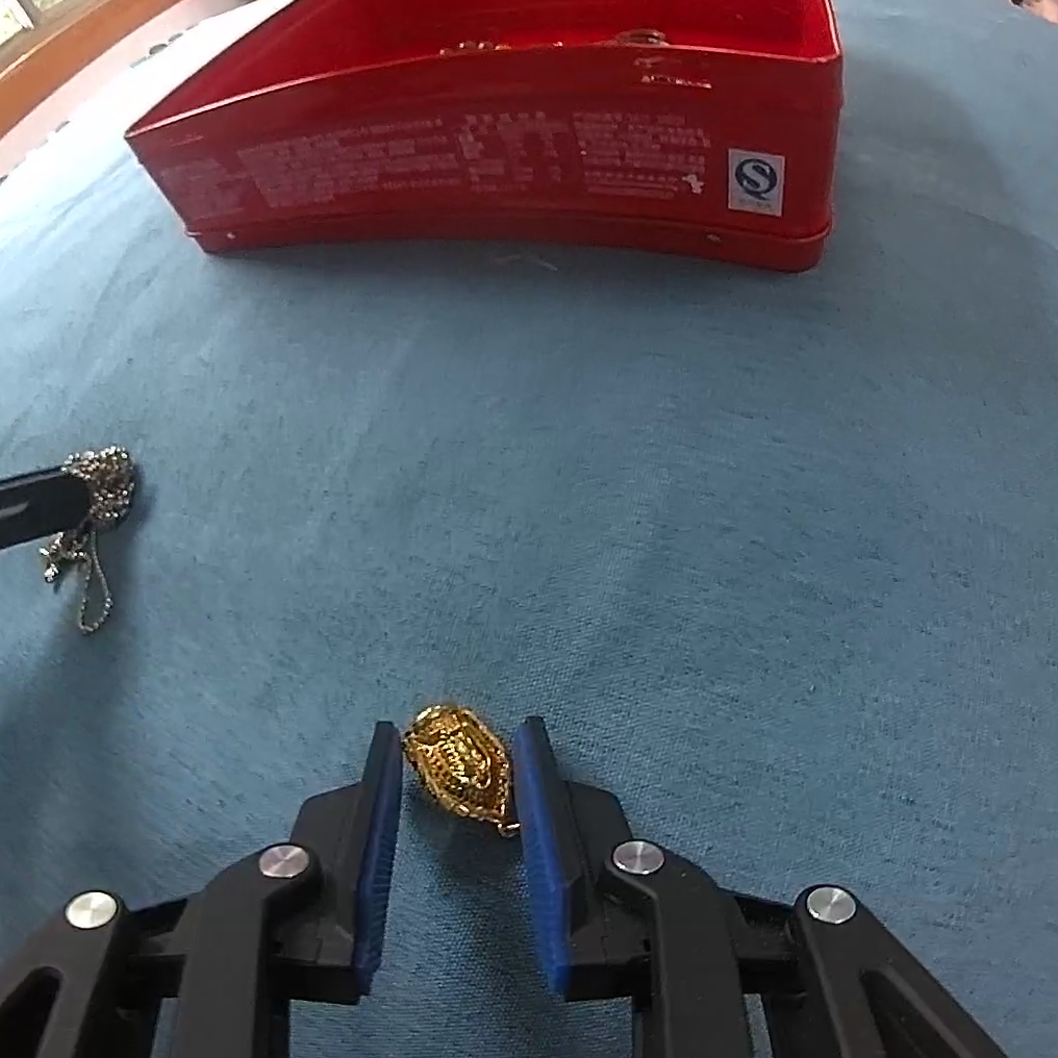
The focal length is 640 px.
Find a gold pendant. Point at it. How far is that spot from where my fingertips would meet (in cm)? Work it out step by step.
Where the fingertips would meet: at (461, 754), depth ≈ 12.9 cm
Gold pendant: at (457, 770), depth ≈ 12.0 cm
Ahead = object depth - fingertip depth = 12.0 - 12.9 = -0.9 cm
Right of the fingertips ≈ -0.1 cm
Down from the fingertips ≈ 0.1 cm
Straight-line distance = √(ahead² + right² + down²) = √((-0.9)² + (-0.1)² + 0.1²) = 0.9 cm
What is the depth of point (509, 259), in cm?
18.0
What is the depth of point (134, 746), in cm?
15.0
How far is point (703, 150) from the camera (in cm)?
12.8
